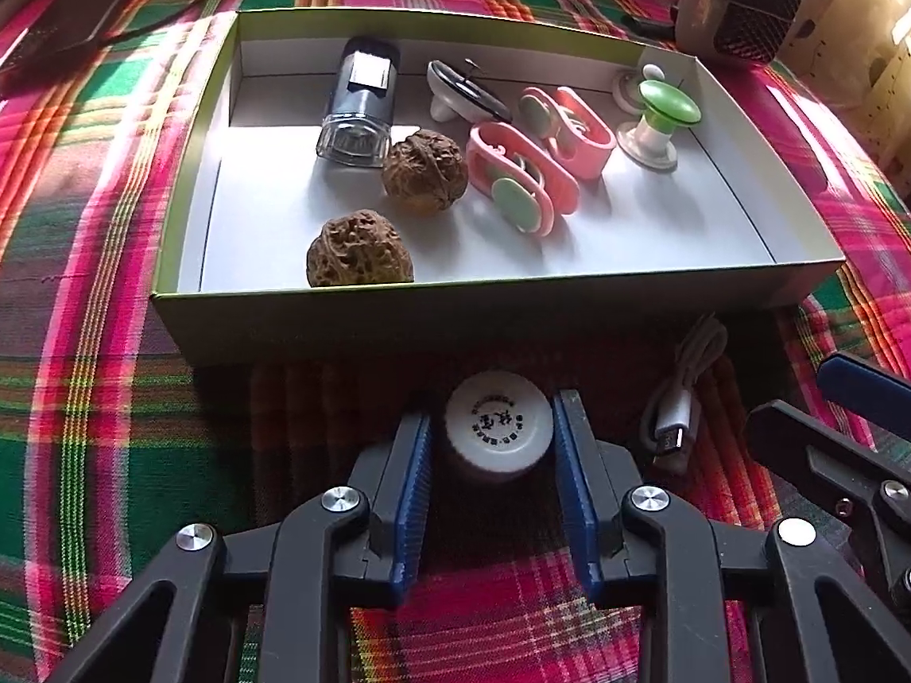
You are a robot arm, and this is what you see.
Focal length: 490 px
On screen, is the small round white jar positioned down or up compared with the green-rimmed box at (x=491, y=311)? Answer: down
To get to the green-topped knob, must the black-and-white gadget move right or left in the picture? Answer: right
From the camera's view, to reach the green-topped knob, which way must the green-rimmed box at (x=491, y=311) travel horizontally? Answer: right
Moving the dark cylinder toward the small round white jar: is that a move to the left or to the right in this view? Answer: right
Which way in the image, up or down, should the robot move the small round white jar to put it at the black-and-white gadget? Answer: up
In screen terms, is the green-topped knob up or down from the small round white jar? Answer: up
